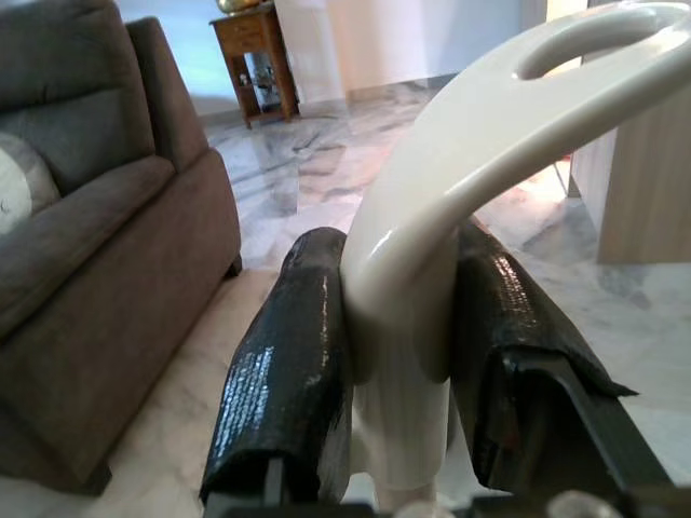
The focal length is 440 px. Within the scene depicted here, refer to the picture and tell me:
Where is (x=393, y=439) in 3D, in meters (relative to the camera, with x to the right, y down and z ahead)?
(0.010, 0.039, 0.093)

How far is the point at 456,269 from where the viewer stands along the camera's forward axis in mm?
74

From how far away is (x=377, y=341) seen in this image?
0.072 meters

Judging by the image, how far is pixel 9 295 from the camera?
79.0cm

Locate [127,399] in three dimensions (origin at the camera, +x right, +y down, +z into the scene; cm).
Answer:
(-49.5, 32.8, 98.1)

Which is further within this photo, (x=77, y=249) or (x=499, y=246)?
(x=77, y=249)

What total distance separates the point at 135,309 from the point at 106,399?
0.195 m

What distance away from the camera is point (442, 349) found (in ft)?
0.254

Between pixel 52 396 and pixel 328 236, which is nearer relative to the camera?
pixel 328 236

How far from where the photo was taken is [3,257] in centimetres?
81.5

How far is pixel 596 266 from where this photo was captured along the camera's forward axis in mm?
1218

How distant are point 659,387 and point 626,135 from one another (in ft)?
1.831

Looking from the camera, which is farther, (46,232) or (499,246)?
(46,232)

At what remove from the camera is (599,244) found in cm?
118.5

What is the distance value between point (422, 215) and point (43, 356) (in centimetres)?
98.3

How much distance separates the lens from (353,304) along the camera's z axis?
6.9 centimetres

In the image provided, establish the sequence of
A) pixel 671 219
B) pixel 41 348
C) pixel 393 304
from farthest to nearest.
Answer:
pixel 671 219, pixel 41 348, pixel 393 304

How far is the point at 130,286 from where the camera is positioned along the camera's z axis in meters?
0.961

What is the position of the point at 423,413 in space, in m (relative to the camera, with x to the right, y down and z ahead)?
(0.015, 0.032, 0.089)

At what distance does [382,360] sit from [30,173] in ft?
3.899

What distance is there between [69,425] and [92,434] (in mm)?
56

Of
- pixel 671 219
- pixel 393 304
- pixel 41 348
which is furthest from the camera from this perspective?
pixel 671 219

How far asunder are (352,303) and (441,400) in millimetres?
36
